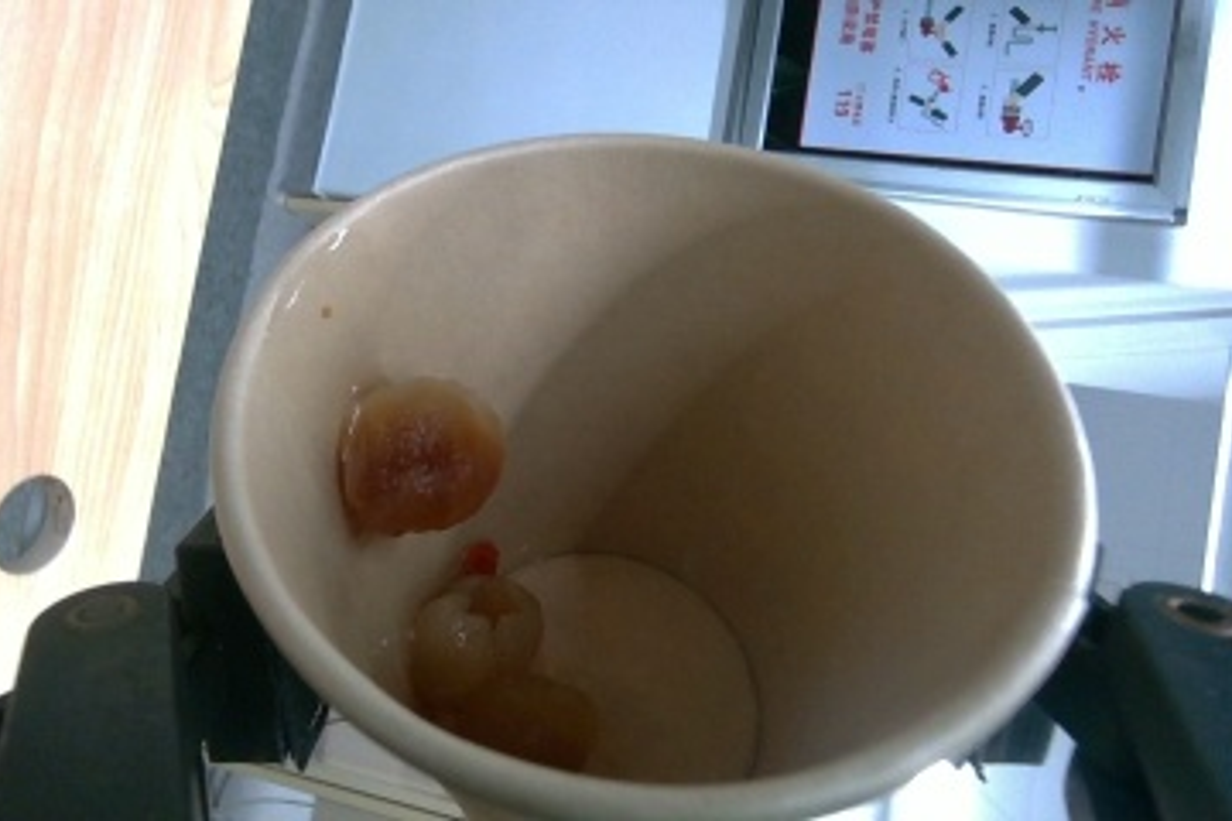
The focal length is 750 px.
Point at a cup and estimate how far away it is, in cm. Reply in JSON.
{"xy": [785, 518], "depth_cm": 12.7}
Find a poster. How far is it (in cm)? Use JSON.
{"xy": [973, 80], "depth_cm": 135.0}
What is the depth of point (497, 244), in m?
0.106
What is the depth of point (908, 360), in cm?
9.2
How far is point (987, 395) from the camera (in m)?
0.081
